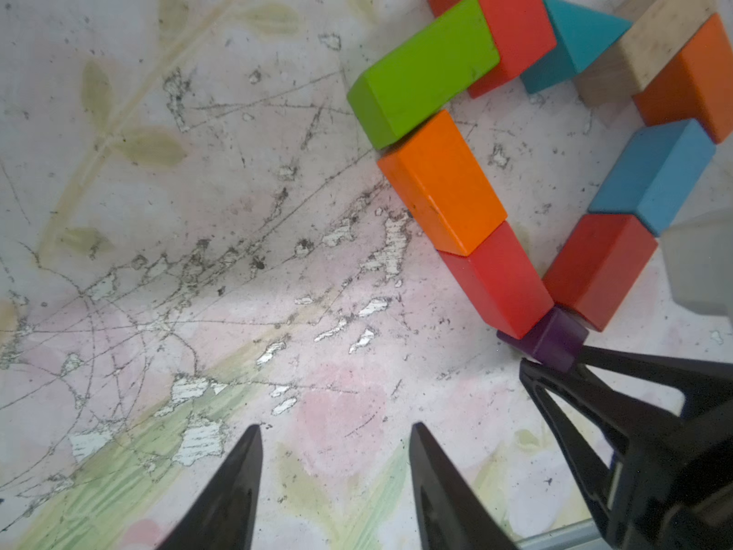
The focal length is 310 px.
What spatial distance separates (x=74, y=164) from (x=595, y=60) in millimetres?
263

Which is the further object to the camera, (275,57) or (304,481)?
(304,481)

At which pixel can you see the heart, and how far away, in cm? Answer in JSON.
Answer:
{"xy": [442, 183], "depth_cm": 14.8}

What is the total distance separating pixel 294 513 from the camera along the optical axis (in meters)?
0.189

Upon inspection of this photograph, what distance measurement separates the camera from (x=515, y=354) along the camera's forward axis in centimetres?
22.0

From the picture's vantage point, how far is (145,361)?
14.6cm

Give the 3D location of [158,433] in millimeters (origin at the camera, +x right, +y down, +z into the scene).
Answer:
(-110, 78, 155)

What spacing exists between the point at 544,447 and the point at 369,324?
171 millimetres

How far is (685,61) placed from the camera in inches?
7.03

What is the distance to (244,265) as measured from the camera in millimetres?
153

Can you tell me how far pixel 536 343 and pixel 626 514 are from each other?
2.85 inches

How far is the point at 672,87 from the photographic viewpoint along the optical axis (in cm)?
19.1

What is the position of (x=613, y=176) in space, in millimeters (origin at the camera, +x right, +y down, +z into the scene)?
(156, -59, 212)

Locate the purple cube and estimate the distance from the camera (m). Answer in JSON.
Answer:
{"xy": [550, 339], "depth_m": 0.185}

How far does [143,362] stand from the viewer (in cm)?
14.6

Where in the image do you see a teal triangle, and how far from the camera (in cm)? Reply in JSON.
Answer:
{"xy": [579, 38], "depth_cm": 15.5}

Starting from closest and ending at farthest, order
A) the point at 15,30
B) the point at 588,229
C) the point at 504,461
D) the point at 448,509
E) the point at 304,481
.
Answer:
the point at 448,509 → the point at 15,30 → the point at 304,481 → the point at 588,229 → the point at 504,461

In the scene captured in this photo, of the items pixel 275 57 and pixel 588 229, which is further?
pixel 588 229

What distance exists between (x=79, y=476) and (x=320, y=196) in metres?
0.183

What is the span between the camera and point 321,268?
0.166 metres
